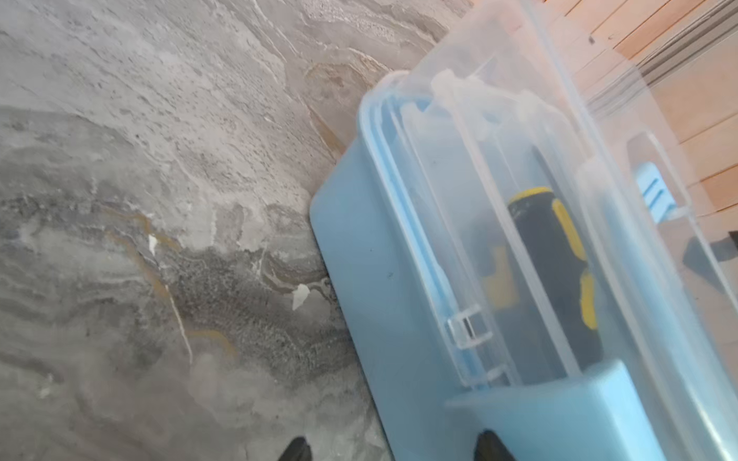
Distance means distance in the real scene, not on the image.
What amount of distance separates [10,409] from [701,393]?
0.605 ft

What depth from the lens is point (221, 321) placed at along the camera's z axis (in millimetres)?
147

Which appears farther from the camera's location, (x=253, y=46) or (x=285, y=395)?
(x=253, y=46)

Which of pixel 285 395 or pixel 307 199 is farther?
pixel 307 199

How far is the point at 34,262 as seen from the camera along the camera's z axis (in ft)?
0.410

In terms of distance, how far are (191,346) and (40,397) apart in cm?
4.2

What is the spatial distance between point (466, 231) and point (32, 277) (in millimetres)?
142

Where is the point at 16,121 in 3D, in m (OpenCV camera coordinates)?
(-0.127, -0.037, 0.140)

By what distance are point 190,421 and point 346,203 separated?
0.318 ft

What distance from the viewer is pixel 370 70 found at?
275mm

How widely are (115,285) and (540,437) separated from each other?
14.6cm

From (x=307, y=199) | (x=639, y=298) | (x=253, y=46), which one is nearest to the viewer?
(x=639, y=298)

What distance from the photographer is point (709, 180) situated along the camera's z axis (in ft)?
1.812

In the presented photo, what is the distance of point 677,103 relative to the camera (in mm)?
602

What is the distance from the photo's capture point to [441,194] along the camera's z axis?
0.384 ft

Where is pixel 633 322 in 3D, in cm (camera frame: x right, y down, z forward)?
(6.5, 2.1, 8.1)

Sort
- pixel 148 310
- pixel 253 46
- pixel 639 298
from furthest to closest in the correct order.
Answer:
1. pixel 253 46
2. pixel 148 310
3. pixel 639 298

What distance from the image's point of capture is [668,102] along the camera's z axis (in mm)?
615

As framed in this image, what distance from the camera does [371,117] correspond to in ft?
0.437

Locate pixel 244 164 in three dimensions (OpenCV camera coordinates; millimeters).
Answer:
(-61, -30, 183)

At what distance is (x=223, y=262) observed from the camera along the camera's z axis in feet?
0.516

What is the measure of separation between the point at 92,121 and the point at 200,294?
0.079 m

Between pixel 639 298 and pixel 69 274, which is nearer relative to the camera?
pixel 639 298
